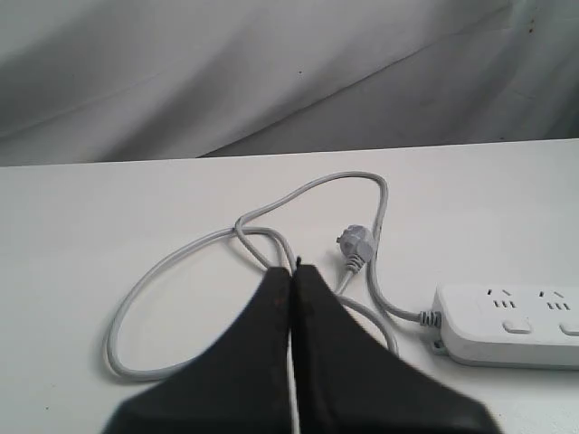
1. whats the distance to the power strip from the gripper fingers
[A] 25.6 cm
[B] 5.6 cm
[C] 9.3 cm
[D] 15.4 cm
A
